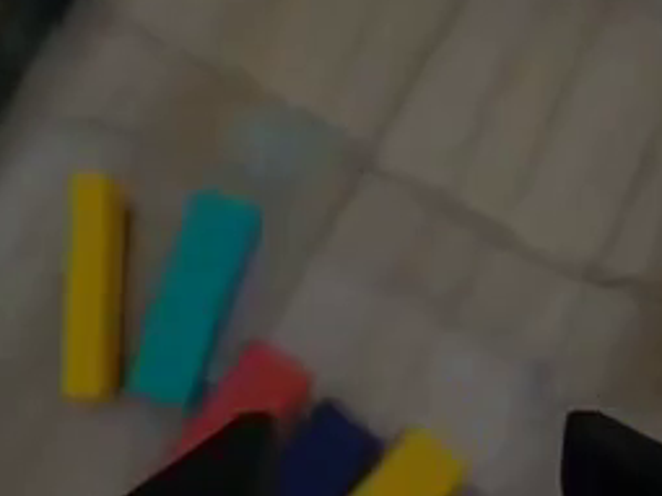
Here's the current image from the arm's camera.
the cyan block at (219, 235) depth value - 29.1 centimetres.
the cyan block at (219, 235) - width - 2.4 centimetres.
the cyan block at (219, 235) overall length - 7.4 centimetres.
